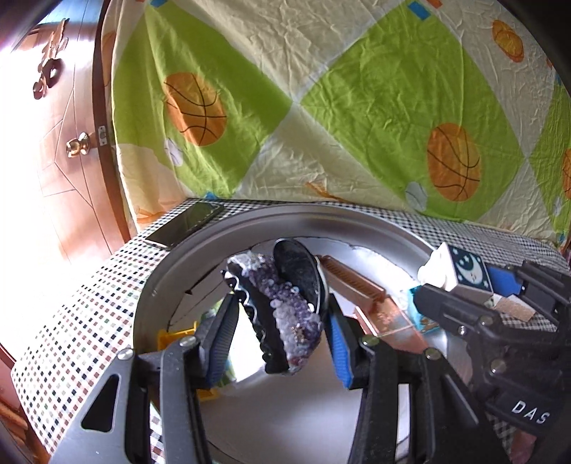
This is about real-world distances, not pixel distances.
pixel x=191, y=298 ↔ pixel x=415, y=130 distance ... 42.1 centimetres
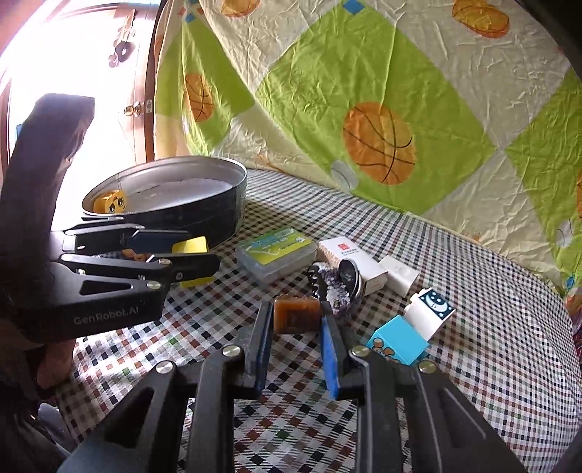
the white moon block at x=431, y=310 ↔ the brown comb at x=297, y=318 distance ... 13.7 centimetres
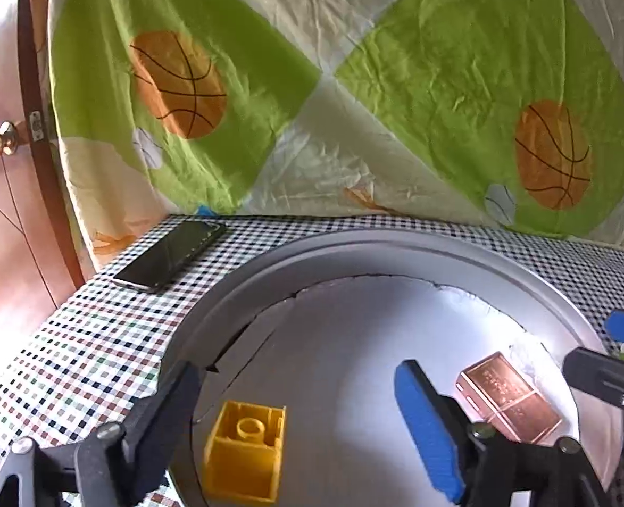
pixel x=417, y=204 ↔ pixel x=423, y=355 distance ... 26.7 centimetres
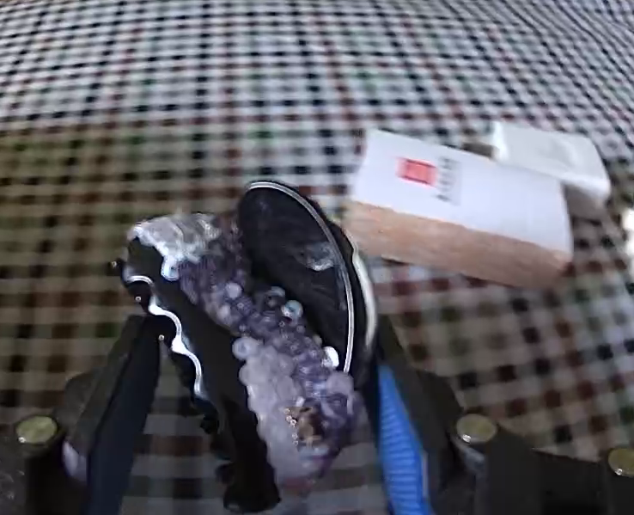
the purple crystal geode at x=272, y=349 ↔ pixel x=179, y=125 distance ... 15.3 centimetres
